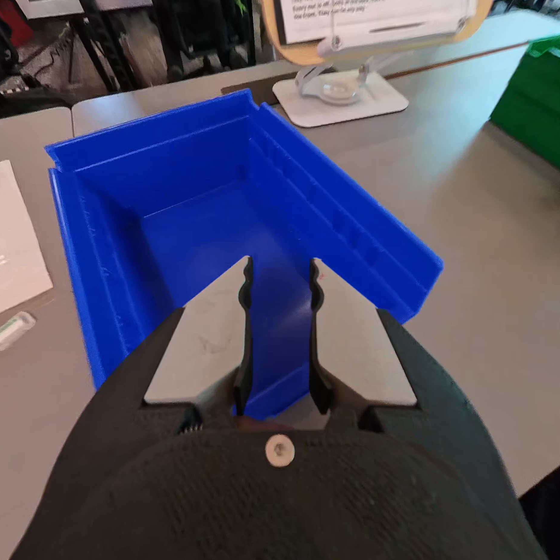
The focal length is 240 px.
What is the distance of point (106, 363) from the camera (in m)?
0.138

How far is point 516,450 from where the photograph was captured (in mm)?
192

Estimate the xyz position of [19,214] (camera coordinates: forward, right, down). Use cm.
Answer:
(32.5, -34.4, -8.6)

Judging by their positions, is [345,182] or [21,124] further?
[21,124]

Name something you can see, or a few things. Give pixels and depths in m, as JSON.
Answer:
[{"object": "blue bin", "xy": [187, 192], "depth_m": 0.325}]

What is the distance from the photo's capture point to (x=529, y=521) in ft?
0.838

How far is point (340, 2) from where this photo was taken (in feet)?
0.948

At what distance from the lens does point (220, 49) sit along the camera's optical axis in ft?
4.675

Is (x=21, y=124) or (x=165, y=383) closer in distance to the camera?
(x=165, y=383)

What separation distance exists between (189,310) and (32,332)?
0.268m

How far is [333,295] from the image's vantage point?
3.94 inches

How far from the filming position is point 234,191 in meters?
0.341

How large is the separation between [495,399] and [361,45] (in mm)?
418

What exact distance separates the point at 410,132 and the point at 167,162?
0.391m

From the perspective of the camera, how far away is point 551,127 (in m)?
0.351

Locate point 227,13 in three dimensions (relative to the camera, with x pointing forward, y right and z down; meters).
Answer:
(1.333, -0.284, -1.448)

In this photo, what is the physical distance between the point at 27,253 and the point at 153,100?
36.3cm

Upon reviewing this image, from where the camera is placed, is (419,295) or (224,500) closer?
(224,500)
